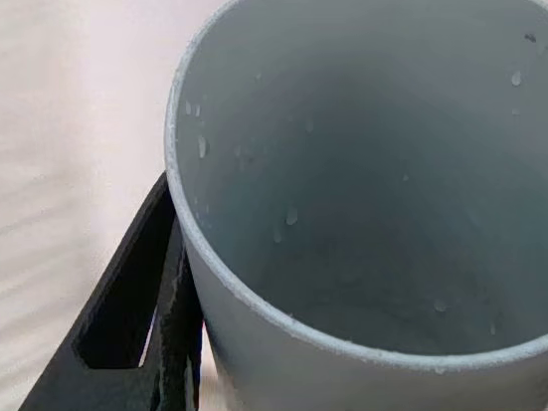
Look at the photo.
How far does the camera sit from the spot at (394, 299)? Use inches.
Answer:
Close to 6.4 in.
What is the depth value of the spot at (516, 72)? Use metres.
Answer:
Somewhere near 0.109 m.
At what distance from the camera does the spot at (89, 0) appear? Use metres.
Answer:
0.194 m.
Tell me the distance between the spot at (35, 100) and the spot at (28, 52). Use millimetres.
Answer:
roughly 71 mm
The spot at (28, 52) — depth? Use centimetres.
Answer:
Estimated at 51.5 cm.
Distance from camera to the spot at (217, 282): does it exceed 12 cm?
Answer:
No.
